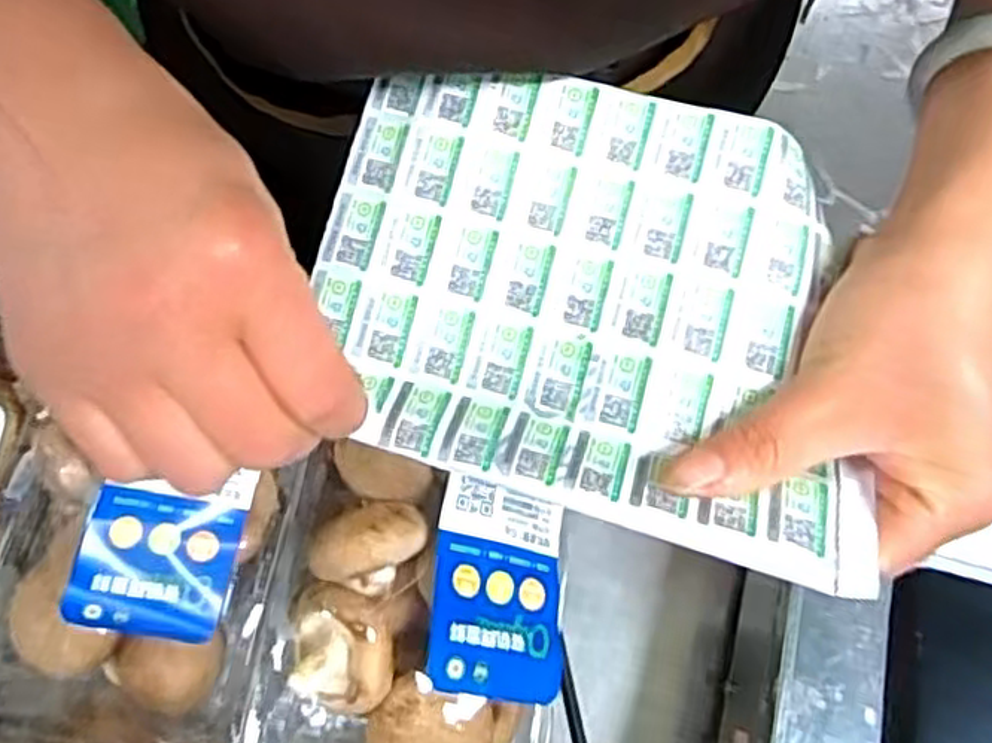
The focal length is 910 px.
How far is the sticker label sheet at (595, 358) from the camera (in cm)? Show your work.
Edge pixels: (313, 279), (822, 279)
Actual size ~ 16.7 cm
Size in the image = 822 - 313 = 509 px
Distance = focal length * actual size / size in the image = 910 * 16.7 / 509 = 29.9 cm
